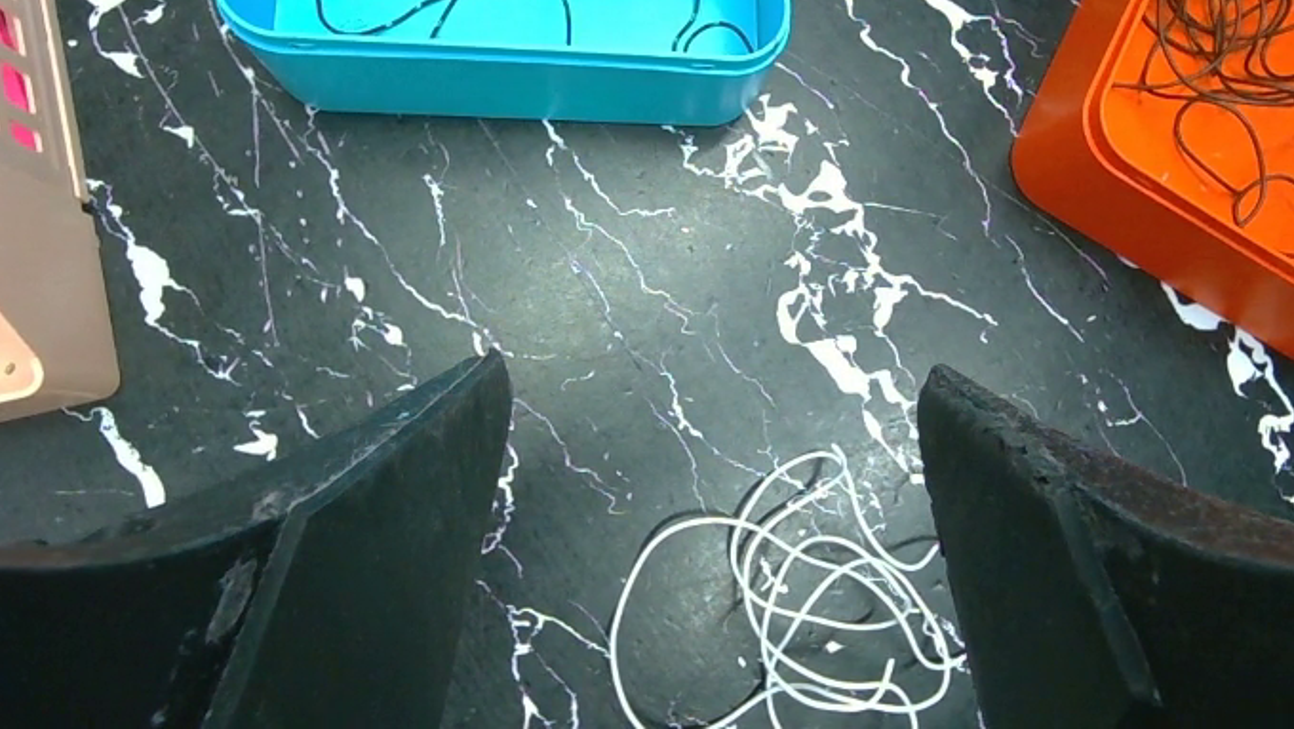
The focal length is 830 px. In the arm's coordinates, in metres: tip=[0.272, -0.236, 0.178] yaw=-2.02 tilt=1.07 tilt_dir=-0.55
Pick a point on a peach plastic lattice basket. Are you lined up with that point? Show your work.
Peach plastic lattice basket: at (19, 334)
Spot straight below the gripper: (633, 407)
Gap right in the image ≈ -0.179 m
Gap up in the image ≈ 0.017 m
Image right, in the arm's axes = (cos(yaw), sin(yaw)) = (cos(-2.02), sin(-2.02)) = (-0.434, -0.901)
Image up, in the arm's axes = (-sin(yaw), cos(yaw)) = (0.901, -0.434)
Move = gap right × image right + gap up × image up = -0.179 × (-0.434, -0.901) + 0.017 × (0.901, -0.434) = (0.093, 0.154) m
New position = tip + move = (0.272, -0.236) + (0.093, 0.154) = (0.365, -0.082) m
Distance to move = √(0.093² + 0.154²) = 0.180 m
Lined up (within 0.02 m)? 0.180 ≥ 0.02, so no
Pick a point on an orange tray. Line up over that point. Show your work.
Orange tray: at (1112, 172)
Spot straight below the gripper: (633, 407)
Gap right in the image ≈ 0.165 m
Gap up in the image ≈ 0.083 m
Image right, in the arm's axes = (cos(yaw), sin(yaw)) = (cos(-2.02), sin(-2.02)) = (-0.434, -0.901)
Image up, in the arm's axes = (-sin(yaw), cos(yaw)) = (0.901, -0.434)
Move = gap right × image right + gap up × image up = 0.165 × (-0.434, -0.901) + 0.083 × (0.901, -0.434) = (0.003, -0.185) m
New position = tip + move = (0.272, -0.236) + (0.003, -0.185) = (0.275, -0.421) m
Distance to move = √(0.003² + (-0.185)²) = 0.185 m
Lined up before moving (within 0.02 m)? 0.185 ≥ 0.02, so no
